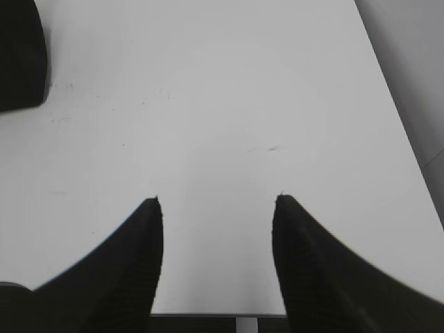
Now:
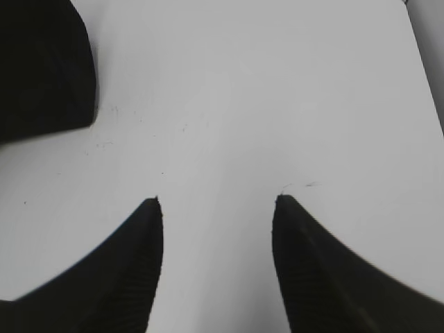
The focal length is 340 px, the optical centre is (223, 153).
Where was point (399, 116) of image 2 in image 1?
[352, 82]
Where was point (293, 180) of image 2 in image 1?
[256, 144]
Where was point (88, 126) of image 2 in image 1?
[41, 104]
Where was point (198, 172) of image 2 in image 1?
[161, 142]
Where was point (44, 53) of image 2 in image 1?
out of view
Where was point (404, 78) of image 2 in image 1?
[354, 50]
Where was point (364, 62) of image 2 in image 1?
[316, 37]
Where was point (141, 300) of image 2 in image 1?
on the gripper
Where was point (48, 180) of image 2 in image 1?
out of view
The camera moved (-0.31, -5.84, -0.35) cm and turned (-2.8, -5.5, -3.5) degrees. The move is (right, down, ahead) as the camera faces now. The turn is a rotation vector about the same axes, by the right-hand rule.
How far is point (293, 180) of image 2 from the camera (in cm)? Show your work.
In image 1: (256, 144)
Lens distortion: small
With the camera's turn undone = (256, 144) rotated by (2.8, 5.5, 3.5) degrees = (290, 130)
Shift in y = 130 − 180 = -50 px
Pixels from centre = 130 − 153 = -23 px
Depth = (focal length × move down − pixels from centre × move ahead) / shift = (340 × (-5.84) − (-23) × (-0.35)) / (-50) = (-1985.6 − 8.05) / (-50) = -1993.65 / (-50) = 39.9 cm
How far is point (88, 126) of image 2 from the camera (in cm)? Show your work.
In image 1: (41, 104)
Lens distortion: small
With the camera's turn undone = (41, 104) rotated by (2.8, 5.5, 3.5) degrees = (83, 80)
Shift in y = 80 − 126 = -46 px
Pixels from centre = 80 − 153 = -73 px
Depth = (focal length × move down − pixels from centre × move ahead) / shift = (340 × (-5.84) − (-73) × (-0.35)) / (-46) = (-1985.6 − 25.55) / (-46) = -2011.15 / (-46) = 43.7 cm
